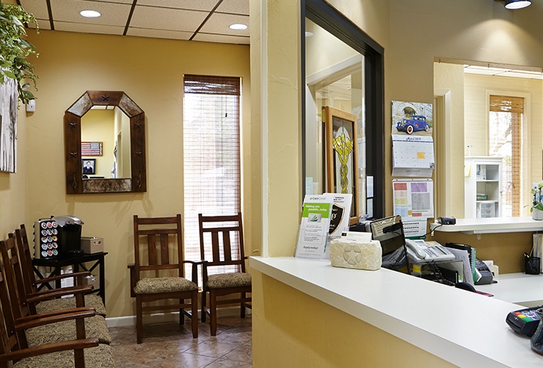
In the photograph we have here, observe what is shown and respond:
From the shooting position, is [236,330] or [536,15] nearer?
[536,15]

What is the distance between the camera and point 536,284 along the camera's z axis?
3473mm

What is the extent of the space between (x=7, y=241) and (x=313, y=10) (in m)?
2.18

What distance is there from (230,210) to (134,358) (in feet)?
6.15

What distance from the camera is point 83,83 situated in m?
4.92

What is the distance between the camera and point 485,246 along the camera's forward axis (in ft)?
12.4

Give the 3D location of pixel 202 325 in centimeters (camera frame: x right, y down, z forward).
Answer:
(-67, 138, 496)

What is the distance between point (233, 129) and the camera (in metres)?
5.44

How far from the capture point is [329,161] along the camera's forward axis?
9.44 feet

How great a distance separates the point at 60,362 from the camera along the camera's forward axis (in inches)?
100

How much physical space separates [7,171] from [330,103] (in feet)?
7.40

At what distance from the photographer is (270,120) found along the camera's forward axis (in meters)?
2.27

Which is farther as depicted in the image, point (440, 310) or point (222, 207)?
point (222, 207)

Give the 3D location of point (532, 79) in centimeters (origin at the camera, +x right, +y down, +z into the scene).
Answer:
(420, -168, 823)

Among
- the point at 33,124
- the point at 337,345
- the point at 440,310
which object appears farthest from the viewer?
the point at 33,124

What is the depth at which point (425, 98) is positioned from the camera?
3.48 meters

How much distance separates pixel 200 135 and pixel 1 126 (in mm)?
2362

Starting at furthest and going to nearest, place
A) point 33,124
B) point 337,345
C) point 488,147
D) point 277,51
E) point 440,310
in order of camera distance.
point 488,147, point 33,124, point 277,51, point 337,345, point 440,310

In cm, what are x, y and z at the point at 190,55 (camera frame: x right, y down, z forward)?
(-83, -132, 525)

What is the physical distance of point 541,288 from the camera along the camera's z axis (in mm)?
3350

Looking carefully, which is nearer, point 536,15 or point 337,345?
point 337,345

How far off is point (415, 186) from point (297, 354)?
5.90 feet

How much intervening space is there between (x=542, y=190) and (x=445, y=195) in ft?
4.99
